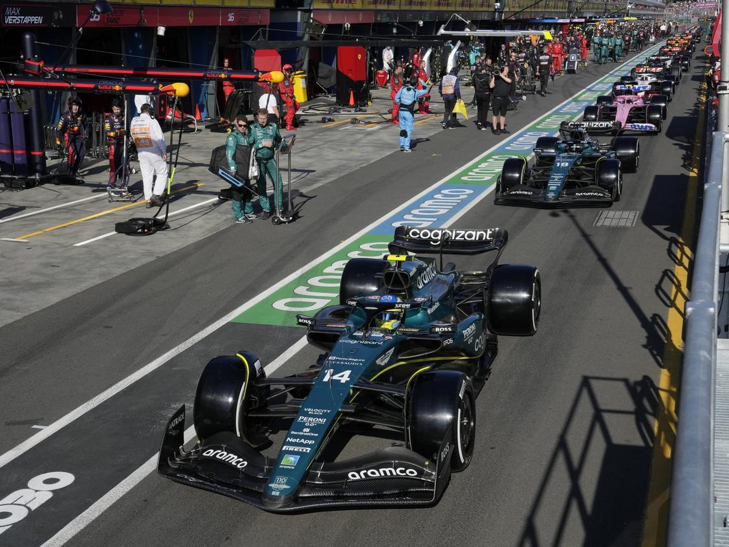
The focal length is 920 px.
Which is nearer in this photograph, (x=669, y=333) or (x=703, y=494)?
(x=703, y=494)

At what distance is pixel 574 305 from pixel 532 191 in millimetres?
5340

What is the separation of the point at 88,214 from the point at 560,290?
9.05m

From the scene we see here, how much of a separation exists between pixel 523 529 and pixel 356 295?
3943 millimetres

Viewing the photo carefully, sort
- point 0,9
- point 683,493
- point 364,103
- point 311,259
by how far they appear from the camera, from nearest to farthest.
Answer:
point 683,493 → point 311,259 → point 0,9 → point 364,103

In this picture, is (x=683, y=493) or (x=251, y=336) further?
(x=251, y=336)

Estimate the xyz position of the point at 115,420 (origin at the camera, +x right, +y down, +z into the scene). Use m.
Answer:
(-2.19, 1.29, 8.04)

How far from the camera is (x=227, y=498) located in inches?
262

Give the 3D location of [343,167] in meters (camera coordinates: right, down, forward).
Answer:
(-0.49, -2.40, 20.84)

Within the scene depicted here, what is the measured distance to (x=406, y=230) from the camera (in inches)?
412

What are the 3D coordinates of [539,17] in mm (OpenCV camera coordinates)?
(13684, -19998, 71738)

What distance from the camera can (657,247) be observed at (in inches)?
522

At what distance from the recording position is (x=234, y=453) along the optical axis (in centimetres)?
658

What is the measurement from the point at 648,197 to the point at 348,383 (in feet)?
36.9

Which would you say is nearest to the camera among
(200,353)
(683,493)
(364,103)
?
(683,493)

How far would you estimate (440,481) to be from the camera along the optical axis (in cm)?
622

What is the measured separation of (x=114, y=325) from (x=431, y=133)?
16820 millimetres

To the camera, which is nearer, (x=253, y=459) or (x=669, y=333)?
(x=253, y=459)

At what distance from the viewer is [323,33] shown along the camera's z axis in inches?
1227

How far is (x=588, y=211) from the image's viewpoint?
1570cm

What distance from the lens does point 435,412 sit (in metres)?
6.51

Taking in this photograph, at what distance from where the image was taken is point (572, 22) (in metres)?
53.1

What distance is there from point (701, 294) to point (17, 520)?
5.16 meters
